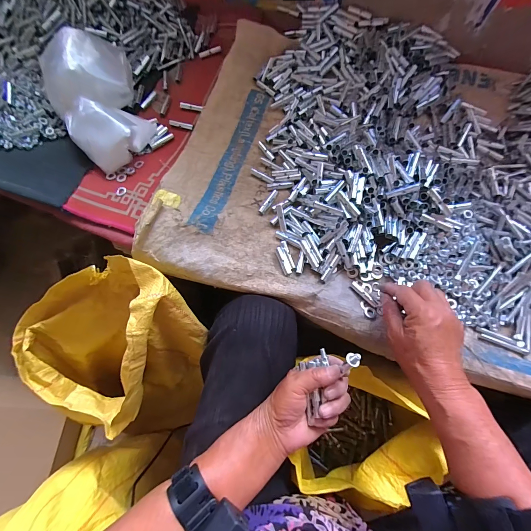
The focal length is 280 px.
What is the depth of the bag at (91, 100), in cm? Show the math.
Opposite edges: (56, 33), (130, 162)
Physical size ≈ 23.6 cm
Size in the image = √((130 − 56)² + (162 − 33)²) = 149 px
Depth = focal length × physical size ÷ size in the image = 280 × 23.6 ÷ 149 = 44.3 cm
